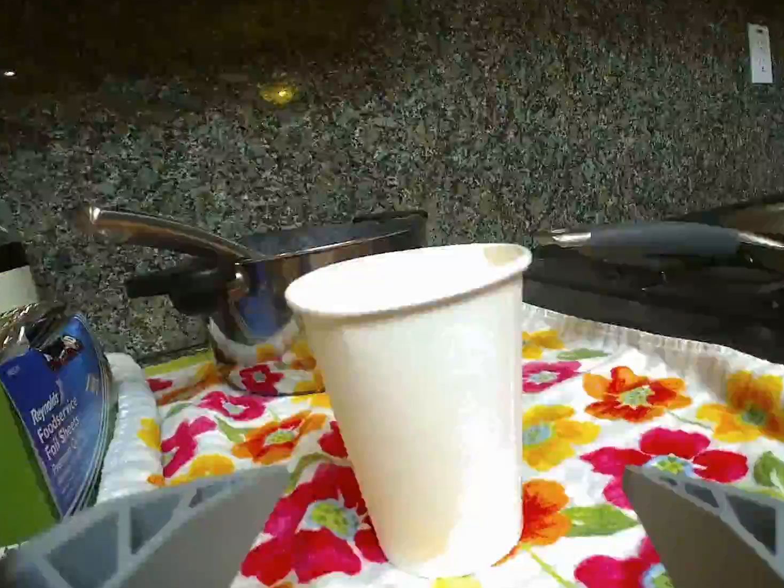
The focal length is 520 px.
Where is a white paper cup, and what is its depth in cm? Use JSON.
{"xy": [413, 332], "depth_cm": 14.3}
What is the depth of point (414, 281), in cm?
20.9
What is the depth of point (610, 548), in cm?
18.5
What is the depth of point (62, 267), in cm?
49.7
